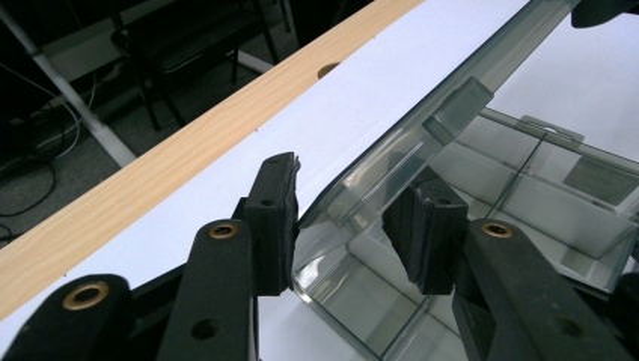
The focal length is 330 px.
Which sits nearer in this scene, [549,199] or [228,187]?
[549,199]

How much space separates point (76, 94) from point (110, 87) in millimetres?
405

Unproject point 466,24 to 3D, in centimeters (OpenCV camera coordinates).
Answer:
(18.8, -19.7, 41.0)

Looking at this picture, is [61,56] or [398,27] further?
[61,56]

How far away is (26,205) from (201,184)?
1326 mm

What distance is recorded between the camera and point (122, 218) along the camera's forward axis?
301 millimetres

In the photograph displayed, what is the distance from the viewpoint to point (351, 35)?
47.1cm

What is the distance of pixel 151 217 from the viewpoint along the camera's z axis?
0.272m

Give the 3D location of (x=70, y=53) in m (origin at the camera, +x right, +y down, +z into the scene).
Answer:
(-0.905, -0.463, 1.181)

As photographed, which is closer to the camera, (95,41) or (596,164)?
(596,164)

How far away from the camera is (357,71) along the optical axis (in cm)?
36.7

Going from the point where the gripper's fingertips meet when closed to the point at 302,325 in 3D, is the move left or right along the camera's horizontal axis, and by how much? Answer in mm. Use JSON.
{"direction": "left", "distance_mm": 21}

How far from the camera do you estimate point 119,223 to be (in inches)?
11.72

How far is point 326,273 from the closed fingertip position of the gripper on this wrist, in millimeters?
122

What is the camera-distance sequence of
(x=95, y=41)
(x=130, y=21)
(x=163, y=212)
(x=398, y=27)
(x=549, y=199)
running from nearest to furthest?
(x=549, y=199) → (x=163, y=212) → (x=398, y=27) → (x=130, y=21) → (x=95, y=41)

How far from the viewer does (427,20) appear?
0.427 m

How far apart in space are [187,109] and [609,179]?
1.524 metres

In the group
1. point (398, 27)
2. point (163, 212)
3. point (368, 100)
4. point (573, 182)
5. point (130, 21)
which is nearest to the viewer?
point (573, 182)

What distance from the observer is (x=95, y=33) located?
120.4 cm

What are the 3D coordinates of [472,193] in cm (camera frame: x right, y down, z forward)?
(11.6, 1.0, 24.4)

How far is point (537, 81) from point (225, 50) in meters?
0.904

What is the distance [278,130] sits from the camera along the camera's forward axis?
32.3 cm

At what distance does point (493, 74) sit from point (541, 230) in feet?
0.565

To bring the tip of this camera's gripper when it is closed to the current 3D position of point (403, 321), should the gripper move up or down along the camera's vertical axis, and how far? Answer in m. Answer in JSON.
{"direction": "down", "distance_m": 0.079}

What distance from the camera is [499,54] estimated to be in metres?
0.101

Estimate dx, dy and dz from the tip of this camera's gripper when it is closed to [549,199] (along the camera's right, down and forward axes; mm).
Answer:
(133, 5, 89)

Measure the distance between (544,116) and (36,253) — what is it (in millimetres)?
469
